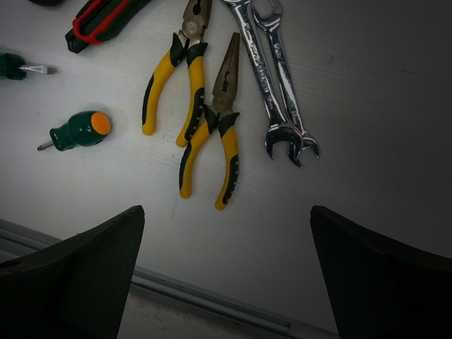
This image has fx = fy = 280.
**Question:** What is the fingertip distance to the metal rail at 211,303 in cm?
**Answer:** 21.5 cm.

